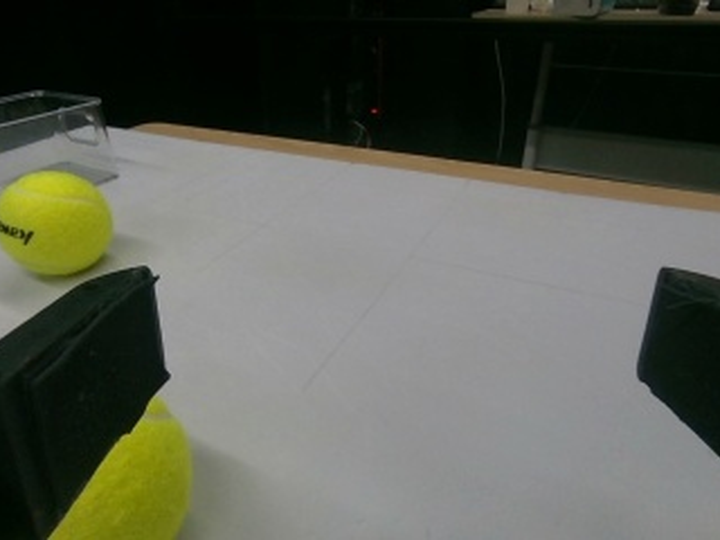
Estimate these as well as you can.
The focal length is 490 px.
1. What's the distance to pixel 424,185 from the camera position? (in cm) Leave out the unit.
43.5
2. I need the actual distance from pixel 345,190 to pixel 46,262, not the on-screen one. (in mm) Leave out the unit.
234
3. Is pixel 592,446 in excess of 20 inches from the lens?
no
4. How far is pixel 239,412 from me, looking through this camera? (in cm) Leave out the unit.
21.8
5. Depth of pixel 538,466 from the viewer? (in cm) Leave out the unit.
19.4
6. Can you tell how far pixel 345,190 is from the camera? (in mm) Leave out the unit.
432
